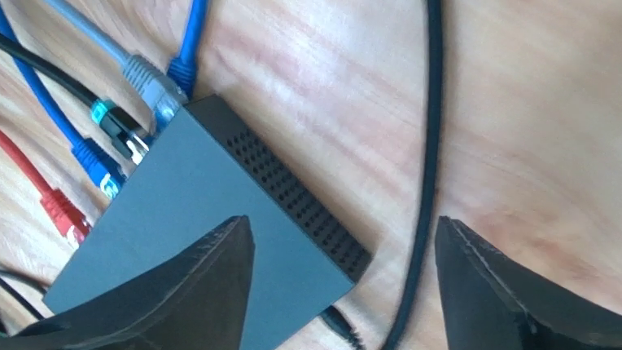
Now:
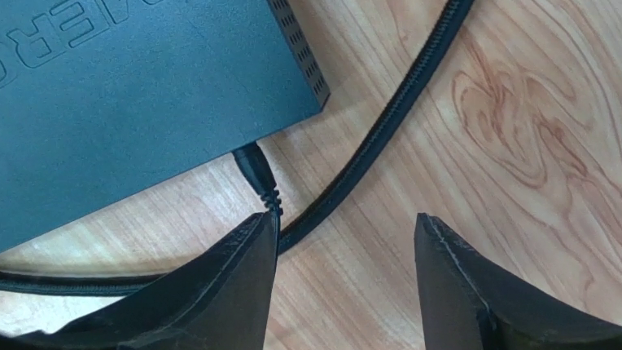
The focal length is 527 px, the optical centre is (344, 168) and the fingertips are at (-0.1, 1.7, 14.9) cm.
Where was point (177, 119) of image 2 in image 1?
[274, 305]
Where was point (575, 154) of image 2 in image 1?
[571, 262]
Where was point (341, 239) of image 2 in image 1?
out of view
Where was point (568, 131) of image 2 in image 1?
[558, 245]
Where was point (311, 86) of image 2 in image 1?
[345, 267]
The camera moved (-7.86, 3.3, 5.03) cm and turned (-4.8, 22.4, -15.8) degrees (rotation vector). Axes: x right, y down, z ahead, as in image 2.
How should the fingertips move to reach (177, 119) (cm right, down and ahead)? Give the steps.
Same point in image 1: (274, 305)
Lens distortion: small
Without the rotation = (274, 305) rotated by (4.8, -22.4, 15.8) degrees = (10, 218)
Shift in x = 10 - 177 = -167 px
Pixels from centre = 10 - 344 = -334 px
Depth = (focal length * move right - pixels from centre * move ahead) / shift = (527 * (-7.86) - (-334) * 5.03) / (-167) = (-4142.22 - (-1680.02)) / (-167) = -2462.2 / (-167) = 14.7 cm
Right of the camera = (x - centre x) * depth / focal length = (177 - 344) * 14.7 / 527 = -4.7 cm
Down from the camera = (y - centre y) * depth / focal length = (119 - 168) * 14.7 / 527 = -1.4 cm
Offset = (right, down, depth) - fingertips = (-4.7, -1.4, 14.7) - (-0.1, 1.7, 14.9) = (-4.6, -3.1, -0.2) cm
Would closing now pinch that exact spot? no
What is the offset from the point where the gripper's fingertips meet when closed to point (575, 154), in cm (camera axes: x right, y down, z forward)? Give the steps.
Same point in image 1: (571, 262)
Lens distortion: small
Without the rotation = (571, 262) rotated by (4.8, -22.4, 15.8) degrees = (328, 238)
Shift in x = 328 - 575 = -247 px
Pixels from centre = 328 - 344 = -16 px
Depth = (focal length * move right - pixels from centre * move ahead) / shift = (527 * (-7.86) - (-16) * 5.03) / (-247) = (-4142.22 - (-80.48)) / (-247) = -4061.74 / (-247) = 16.4 cm
Right of the camera = (x - centre x) * depth / focal length = (575 - 344) * 16.4 / 527 = 7.2 cm
Down from the camera = (y - centre y) * depth / focal length = (154 - 168) * 16.4 / 527 = -0.4 cm
Offset = (right, down, depth) - fingertips = (7.2, -0.4, 16.4) - (-0.1, 1.7, 14.9) = (7.3, -2.1, 1.5) cm
Would closing now pinch that exact spot? no
